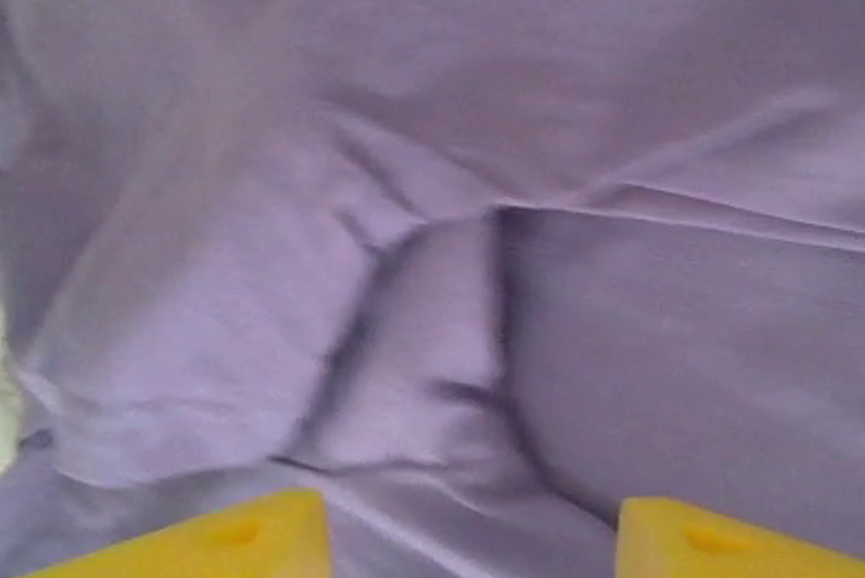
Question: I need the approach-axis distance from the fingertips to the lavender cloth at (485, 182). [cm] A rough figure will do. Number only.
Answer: 7

